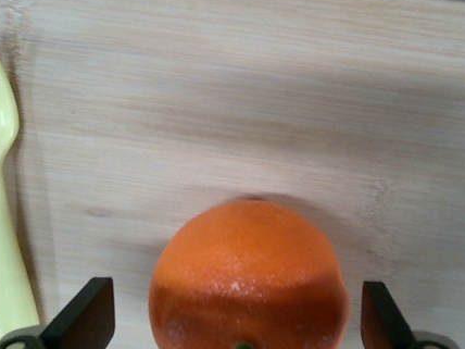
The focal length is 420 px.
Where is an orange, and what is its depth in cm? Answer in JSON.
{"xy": [248, 300], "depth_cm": 13.8}
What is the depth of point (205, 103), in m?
0.17
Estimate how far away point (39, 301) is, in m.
0.20
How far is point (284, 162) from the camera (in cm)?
17.8
